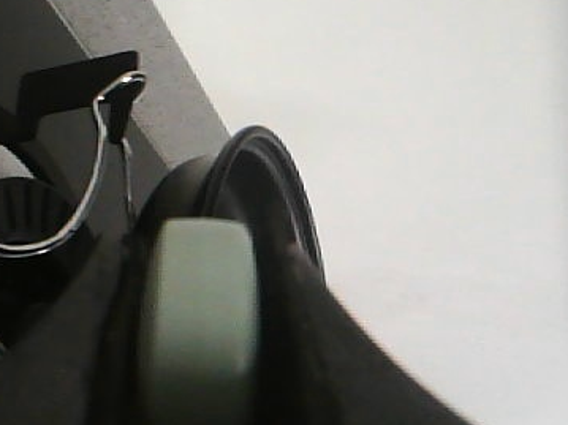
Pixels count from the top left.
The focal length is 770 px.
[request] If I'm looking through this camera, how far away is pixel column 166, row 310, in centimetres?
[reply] 9.9 centimetres, roughly.
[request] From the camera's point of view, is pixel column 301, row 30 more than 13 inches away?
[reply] Yes
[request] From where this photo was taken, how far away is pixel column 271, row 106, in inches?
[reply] 22.0 inches or so.
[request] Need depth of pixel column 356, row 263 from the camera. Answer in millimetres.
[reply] The camera is 749 millimetres from pixel column 356, row 263.
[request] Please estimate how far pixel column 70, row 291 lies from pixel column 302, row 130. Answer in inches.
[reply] The distance is about 19.1 inches.
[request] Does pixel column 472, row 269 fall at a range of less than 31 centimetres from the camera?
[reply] No
